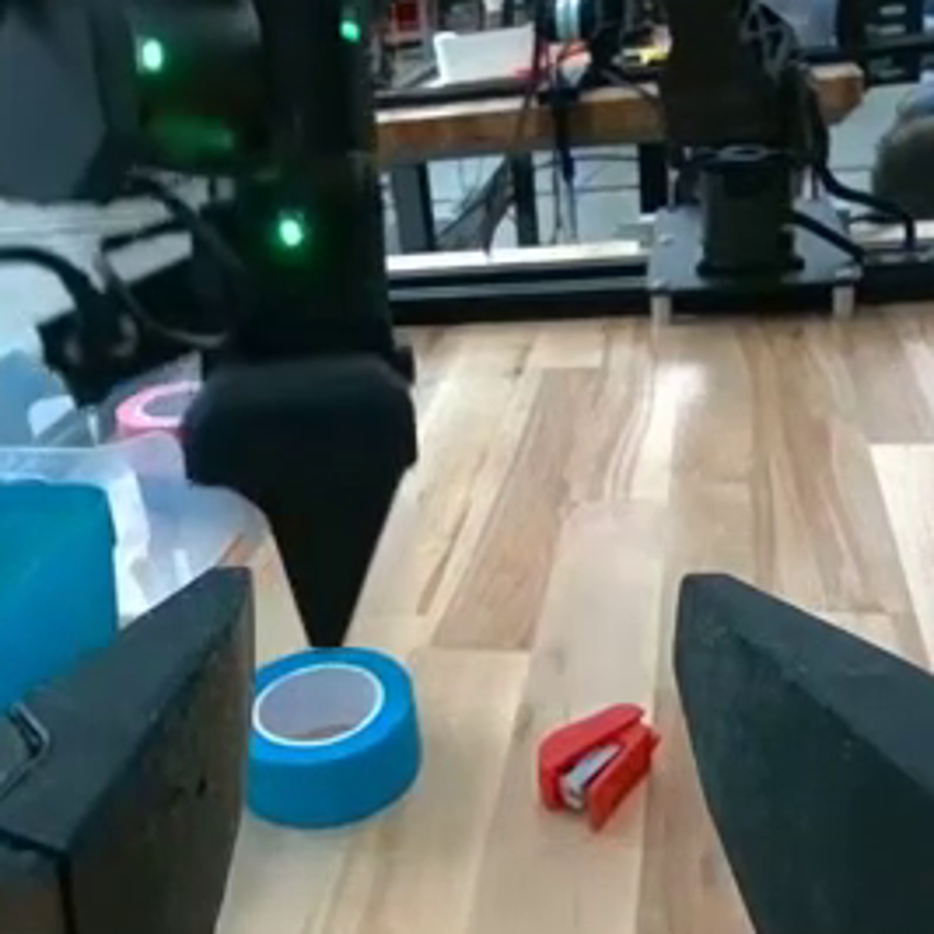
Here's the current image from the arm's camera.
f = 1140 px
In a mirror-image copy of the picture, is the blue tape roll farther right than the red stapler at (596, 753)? Yes.
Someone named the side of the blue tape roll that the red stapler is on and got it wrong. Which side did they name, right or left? Left.
